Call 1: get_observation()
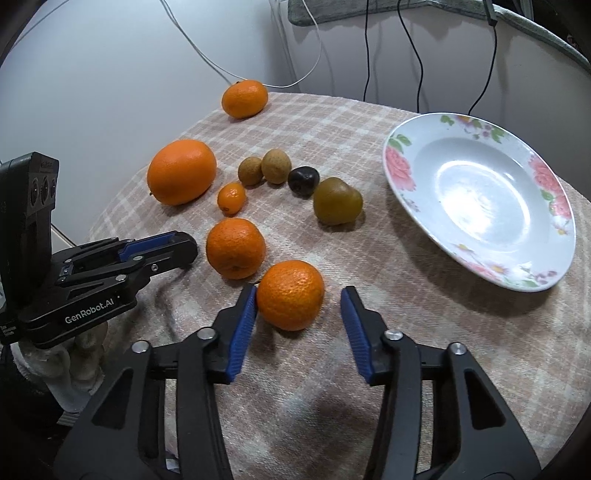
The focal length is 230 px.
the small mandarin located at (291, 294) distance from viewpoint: 10.3 centimeters
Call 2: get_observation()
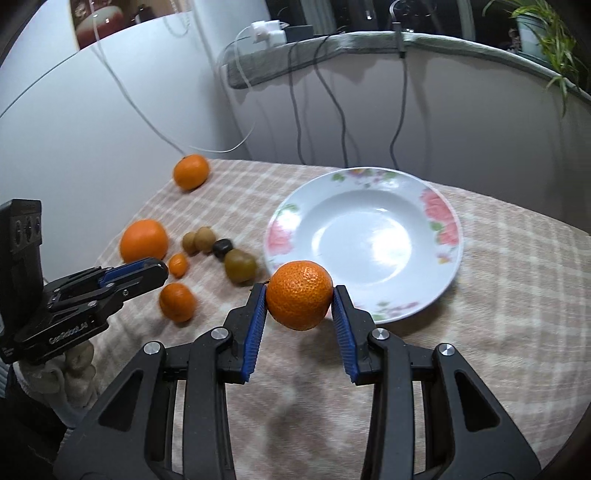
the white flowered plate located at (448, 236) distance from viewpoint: 16.6 centimeters
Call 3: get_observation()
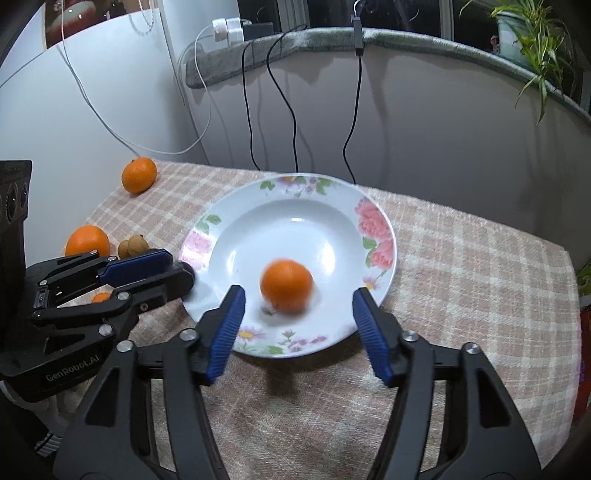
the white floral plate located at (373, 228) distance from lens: 18.1 centimeters
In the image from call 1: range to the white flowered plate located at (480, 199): 13.6 centimeters
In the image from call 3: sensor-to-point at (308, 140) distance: 44.1 centimeters
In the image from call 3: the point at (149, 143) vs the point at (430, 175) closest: the point at (430, 175)
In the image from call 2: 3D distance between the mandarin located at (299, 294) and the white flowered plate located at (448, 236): 14.6 centimeters
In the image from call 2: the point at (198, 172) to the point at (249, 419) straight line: 37.3 centimeters
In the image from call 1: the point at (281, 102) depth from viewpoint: 31.8 centimeters
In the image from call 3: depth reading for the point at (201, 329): 7.8 centimeters
